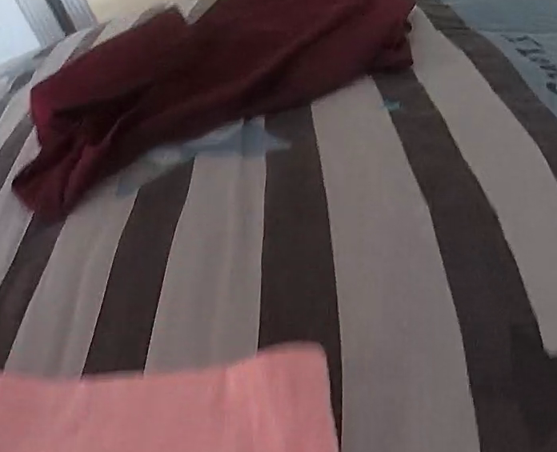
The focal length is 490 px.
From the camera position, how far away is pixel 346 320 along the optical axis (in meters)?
0.242

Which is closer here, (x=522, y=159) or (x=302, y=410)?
(x=302, y=410)

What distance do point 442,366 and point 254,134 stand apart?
9.77 inches

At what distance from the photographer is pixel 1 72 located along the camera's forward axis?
800mm

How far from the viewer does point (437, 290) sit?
0.246 m

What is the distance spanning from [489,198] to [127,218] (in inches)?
9.78

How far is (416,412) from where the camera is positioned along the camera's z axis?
0.198 m

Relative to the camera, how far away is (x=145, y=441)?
199 millimetres

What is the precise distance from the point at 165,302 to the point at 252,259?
0.057 meters

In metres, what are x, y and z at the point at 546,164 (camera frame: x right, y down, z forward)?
(0.189, -0.054, 0.310)

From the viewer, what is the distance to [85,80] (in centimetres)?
41.3

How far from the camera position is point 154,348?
0.251 m

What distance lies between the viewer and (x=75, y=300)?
295 mm

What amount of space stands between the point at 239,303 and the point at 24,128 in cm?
42.3

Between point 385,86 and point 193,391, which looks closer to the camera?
point 193,391

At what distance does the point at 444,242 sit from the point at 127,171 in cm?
25.8

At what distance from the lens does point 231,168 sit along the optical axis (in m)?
0.368

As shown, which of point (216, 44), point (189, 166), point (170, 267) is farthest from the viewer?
point (216, 44)

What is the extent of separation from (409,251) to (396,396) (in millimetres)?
89

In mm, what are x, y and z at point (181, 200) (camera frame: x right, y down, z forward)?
(-69, -19, 351)

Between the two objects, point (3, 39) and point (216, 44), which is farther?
point (3, 39)

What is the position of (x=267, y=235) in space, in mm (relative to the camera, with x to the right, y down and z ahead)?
(-7, 6, 301)

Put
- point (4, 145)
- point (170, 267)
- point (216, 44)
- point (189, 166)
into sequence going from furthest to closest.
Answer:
1. point (4, 145)
2. point (216, 44)
3. point (189, 166)
4. point (170, 267)
